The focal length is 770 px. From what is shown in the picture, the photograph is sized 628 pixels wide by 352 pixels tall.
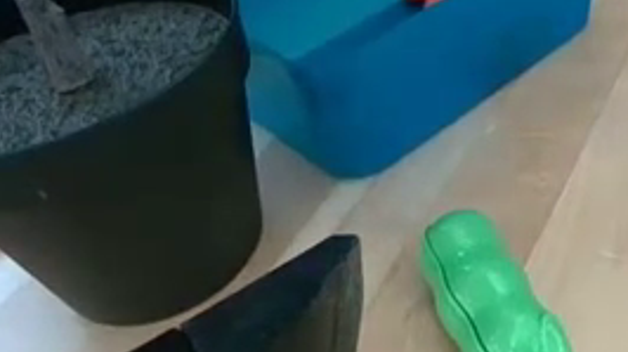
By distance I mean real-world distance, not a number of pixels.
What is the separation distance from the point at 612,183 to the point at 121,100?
0.610 ft

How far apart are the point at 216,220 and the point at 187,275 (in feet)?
0.075

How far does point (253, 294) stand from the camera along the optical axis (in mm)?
88

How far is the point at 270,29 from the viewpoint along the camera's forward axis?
16.29 inches

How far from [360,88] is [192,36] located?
6.5cm

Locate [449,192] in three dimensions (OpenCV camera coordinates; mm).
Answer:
(57, 7, 315)

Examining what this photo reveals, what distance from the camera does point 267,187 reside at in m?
0.348

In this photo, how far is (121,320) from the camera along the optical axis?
0.306m

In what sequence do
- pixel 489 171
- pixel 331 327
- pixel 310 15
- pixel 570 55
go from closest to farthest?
pixel 331 327
pixel 489 171
pixel 570 55
pixel 310 15

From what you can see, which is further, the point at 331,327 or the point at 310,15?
the point at 310,15

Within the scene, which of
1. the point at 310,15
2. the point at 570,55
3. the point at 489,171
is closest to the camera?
the point at 489,171

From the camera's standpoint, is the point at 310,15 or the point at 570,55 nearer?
the point at 570,55

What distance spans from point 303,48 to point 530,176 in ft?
0.545

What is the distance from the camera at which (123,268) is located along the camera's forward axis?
0.279 meters

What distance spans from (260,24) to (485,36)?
128 millimetres

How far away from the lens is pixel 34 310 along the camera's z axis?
1.076 ft

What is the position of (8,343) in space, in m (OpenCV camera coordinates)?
(-0.110, 0.062, 0.318)

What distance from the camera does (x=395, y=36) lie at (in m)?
0.301

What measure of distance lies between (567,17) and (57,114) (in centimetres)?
23.5

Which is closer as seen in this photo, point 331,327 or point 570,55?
point 331,327

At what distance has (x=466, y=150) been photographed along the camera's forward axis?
33.4 centimetres

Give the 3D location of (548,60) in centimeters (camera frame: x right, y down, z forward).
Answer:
(11.8, -5.8, 36.9)

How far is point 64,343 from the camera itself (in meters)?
0.310
